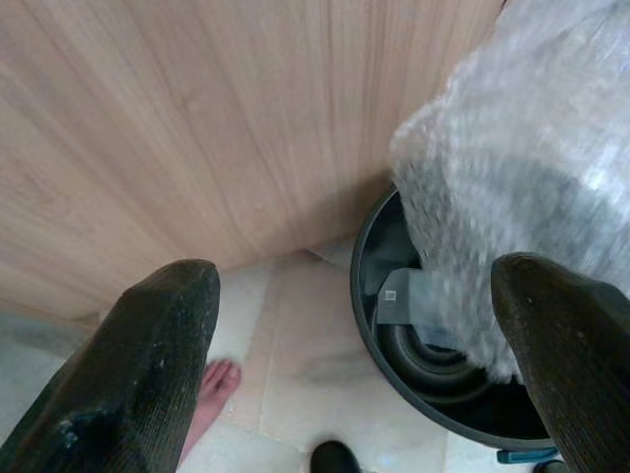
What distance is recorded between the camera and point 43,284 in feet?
1.58

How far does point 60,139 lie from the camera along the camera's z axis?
0.963ft

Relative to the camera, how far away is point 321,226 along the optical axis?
584mm

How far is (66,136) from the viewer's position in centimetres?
29.4

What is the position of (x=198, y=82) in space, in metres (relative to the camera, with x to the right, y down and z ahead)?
(-0.077, -0.102, 0.286)

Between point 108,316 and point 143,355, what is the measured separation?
13mm

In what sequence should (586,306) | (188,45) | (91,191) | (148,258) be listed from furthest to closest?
1. (148,258)
2. (91,191)
3. (188,45)
4. (586,306)

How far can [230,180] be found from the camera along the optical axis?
405 millimetres

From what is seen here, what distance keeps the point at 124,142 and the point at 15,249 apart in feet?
0.58

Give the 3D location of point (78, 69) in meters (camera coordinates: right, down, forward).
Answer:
(-0.136, -0.096, 0.250)

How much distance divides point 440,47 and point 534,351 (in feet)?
0.99

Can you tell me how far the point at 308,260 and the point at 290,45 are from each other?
1.447ft

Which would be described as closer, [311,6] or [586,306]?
[586,306]

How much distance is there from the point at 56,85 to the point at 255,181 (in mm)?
193

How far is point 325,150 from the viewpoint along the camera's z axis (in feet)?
1.34

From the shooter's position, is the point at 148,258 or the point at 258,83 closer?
the point at 258,83

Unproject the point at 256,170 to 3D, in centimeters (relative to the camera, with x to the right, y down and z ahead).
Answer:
(-5.4, -6.2, 40.4)

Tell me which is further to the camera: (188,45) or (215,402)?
(215,402)

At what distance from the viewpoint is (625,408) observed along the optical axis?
5.9 cm

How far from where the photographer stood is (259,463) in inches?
23.45

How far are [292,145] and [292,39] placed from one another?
0.381 feet

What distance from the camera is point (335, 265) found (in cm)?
68.4

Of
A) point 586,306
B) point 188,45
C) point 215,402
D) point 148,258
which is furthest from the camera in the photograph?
point 215,402
